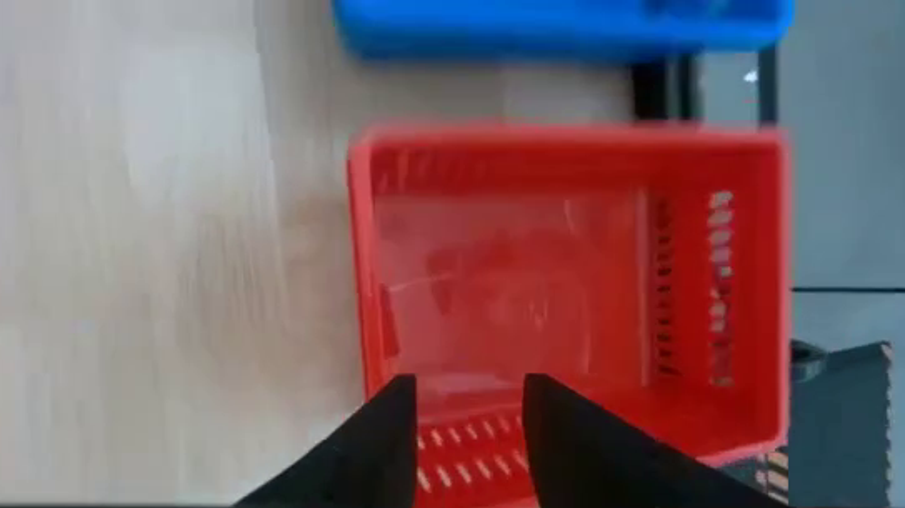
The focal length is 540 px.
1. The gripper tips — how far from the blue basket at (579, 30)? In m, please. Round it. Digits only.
0.11
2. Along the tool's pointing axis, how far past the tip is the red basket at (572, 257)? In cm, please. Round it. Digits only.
12
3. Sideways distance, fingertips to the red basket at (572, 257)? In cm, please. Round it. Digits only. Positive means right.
5
